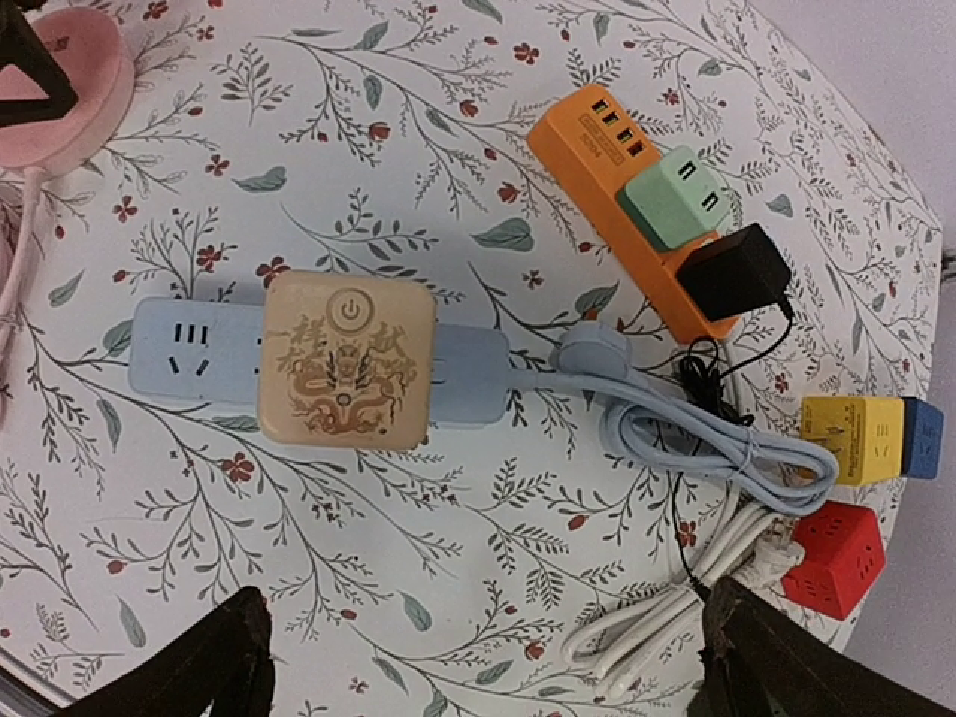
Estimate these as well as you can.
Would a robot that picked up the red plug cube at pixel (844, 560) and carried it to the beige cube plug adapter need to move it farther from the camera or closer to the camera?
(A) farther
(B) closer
(B)
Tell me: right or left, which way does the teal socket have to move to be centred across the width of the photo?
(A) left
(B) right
(A)
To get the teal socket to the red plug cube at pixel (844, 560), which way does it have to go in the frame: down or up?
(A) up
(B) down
(B)
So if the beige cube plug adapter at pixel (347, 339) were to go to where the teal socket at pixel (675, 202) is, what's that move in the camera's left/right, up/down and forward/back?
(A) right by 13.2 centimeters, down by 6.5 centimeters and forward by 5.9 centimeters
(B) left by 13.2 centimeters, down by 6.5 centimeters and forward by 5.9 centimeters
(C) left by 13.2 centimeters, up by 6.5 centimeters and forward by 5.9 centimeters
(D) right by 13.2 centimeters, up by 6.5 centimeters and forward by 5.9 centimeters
(D)
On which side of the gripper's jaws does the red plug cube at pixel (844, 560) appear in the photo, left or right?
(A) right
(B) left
(A)
